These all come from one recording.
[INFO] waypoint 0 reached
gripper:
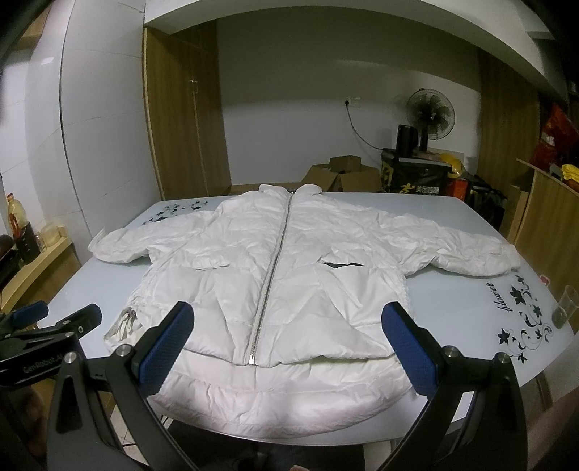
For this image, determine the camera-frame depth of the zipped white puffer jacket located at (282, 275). About 1.3 ft
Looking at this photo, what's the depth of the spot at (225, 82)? About 5.4 ft
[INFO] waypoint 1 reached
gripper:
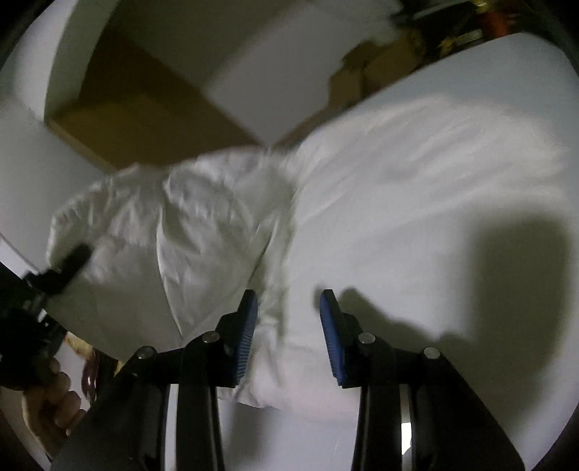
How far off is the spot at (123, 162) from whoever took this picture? About 2.4 ft
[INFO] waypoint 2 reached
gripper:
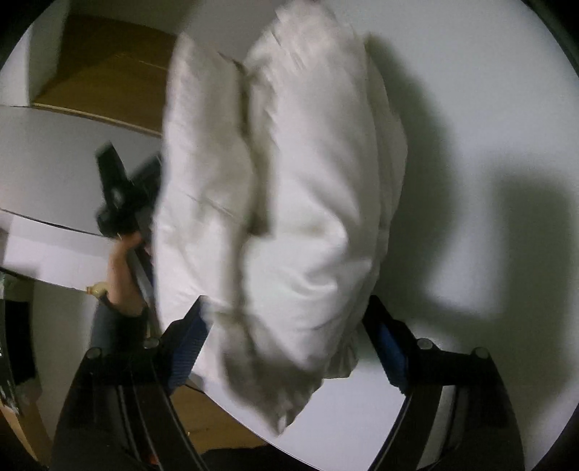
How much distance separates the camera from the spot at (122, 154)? About 2.4 ft
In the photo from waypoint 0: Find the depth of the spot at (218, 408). About 0.7 ft
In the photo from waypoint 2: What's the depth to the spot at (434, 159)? About 0.3 ft
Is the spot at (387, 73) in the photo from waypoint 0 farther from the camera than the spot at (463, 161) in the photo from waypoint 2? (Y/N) Y
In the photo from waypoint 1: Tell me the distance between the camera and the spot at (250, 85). About 4.6 ft
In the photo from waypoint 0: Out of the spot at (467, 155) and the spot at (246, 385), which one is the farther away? The spot at (467, 155)
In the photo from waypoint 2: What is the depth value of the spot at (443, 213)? About 0.3 ft
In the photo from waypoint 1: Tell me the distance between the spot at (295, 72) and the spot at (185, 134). About 3.0 ft
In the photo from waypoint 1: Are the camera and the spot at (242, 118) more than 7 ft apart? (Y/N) N
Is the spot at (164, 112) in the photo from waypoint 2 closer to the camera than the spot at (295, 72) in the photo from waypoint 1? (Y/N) Y
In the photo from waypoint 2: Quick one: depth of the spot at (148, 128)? About 2.7 ft
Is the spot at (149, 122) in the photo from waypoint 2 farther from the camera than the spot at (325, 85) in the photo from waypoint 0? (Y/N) N
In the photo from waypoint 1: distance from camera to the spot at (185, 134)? About 3.7 ft
